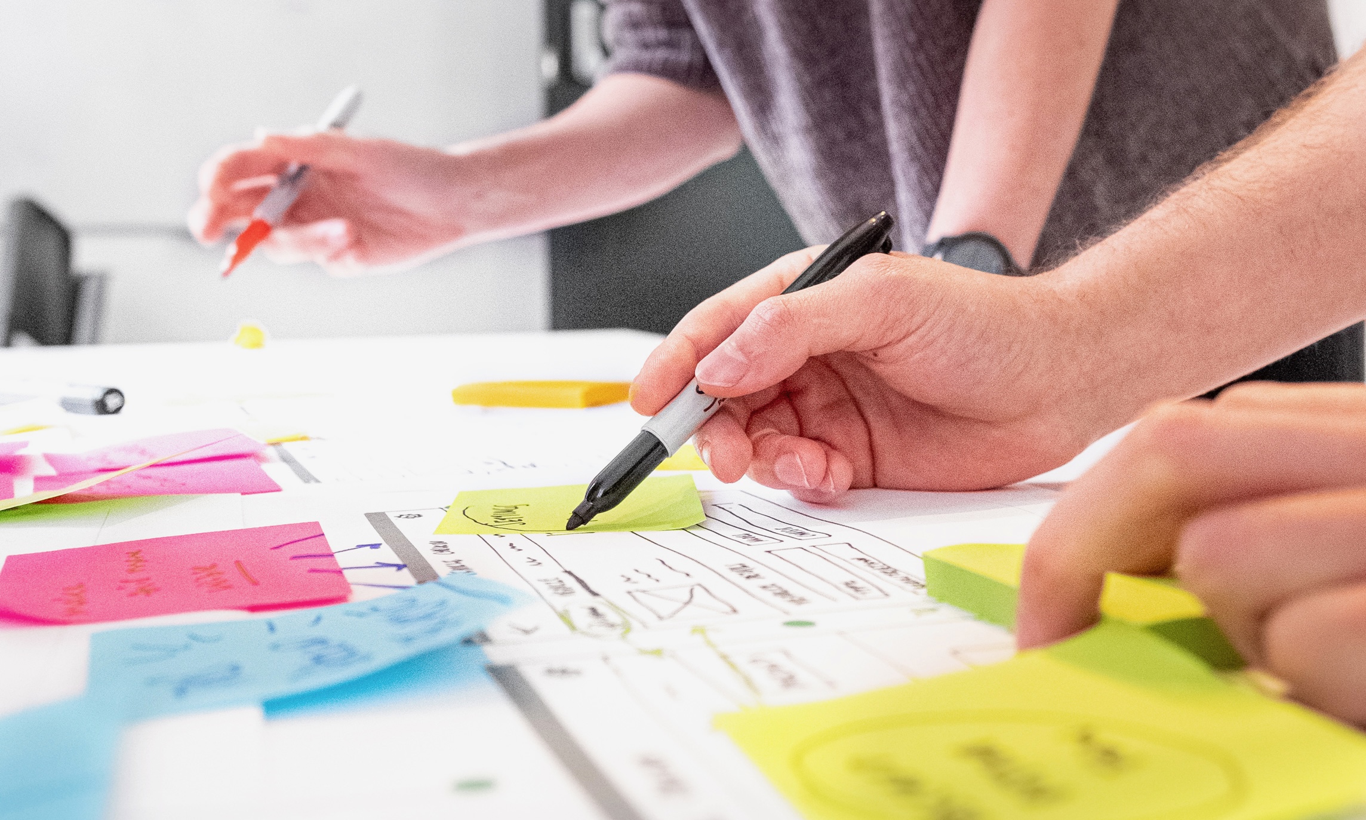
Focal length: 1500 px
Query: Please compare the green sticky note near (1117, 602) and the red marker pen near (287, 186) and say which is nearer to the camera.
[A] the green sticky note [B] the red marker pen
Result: A
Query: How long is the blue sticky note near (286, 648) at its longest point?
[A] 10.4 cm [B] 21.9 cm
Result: A
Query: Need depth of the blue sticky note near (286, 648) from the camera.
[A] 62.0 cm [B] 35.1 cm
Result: B
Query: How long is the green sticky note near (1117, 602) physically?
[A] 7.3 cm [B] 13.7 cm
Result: A
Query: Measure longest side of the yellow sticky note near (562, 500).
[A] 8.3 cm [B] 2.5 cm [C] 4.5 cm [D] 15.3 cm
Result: A
